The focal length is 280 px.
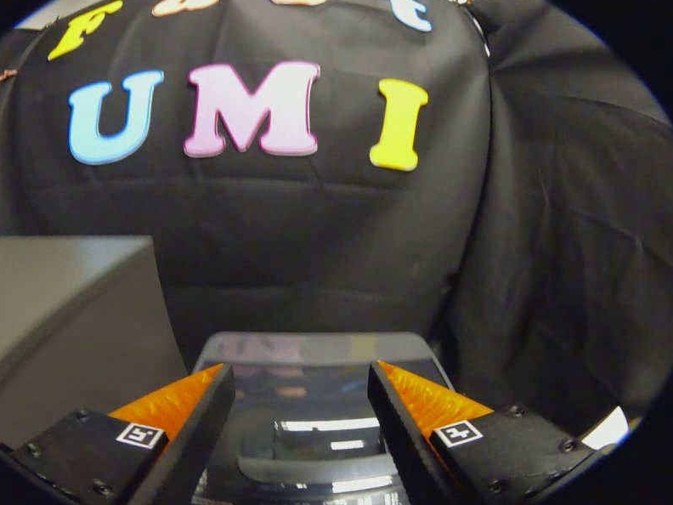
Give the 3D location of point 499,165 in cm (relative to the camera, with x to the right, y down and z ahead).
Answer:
(55.8, -33.4, 78.2)

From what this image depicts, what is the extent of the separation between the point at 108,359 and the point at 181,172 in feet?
2.06

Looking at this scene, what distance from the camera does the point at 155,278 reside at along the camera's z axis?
0.29m

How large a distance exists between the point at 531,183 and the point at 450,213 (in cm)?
31.2

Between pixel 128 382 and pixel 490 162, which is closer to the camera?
pixel 128 382

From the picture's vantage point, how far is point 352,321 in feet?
3.07

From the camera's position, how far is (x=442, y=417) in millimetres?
83

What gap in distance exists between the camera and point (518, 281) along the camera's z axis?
747mm

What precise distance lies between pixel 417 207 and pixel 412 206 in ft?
0.06

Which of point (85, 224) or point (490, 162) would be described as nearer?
point (85, 224)

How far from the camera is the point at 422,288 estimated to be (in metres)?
0.95

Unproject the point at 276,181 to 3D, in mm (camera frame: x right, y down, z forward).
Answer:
(-159, -222, 721)

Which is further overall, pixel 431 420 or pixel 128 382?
pixel 128 382

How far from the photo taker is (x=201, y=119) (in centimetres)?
60.5

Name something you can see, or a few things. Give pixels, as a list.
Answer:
- grey box-like block (42,324)
- washing machine (307,430)

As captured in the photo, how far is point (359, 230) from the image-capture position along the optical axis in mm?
828

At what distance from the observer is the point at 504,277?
796mm

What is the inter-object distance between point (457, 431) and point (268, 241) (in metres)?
0.76
